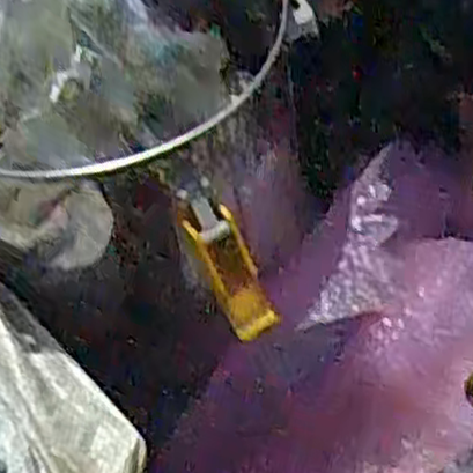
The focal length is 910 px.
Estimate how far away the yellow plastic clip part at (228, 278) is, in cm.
61.1
